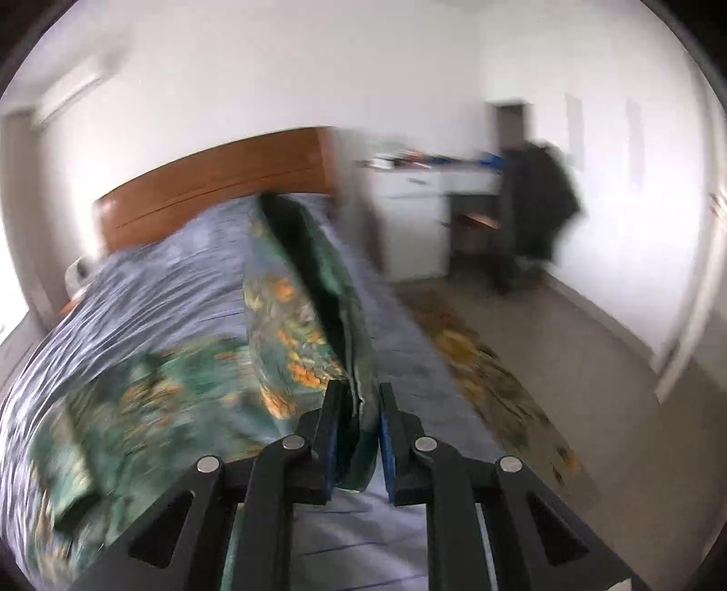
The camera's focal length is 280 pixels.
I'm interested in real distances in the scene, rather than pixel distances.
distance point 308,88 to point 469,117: 1.35 m
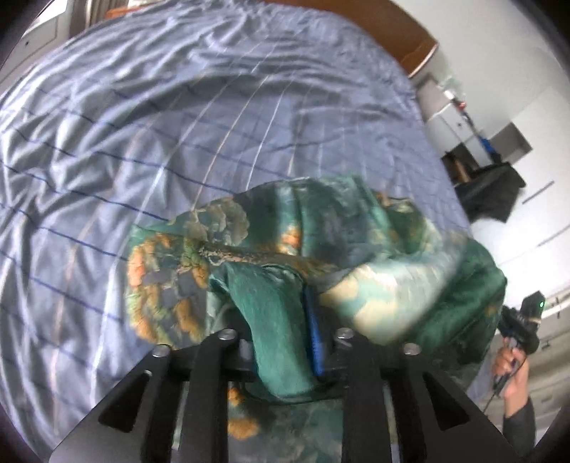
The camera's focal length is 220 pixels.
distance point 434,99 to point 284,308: 2.02 m
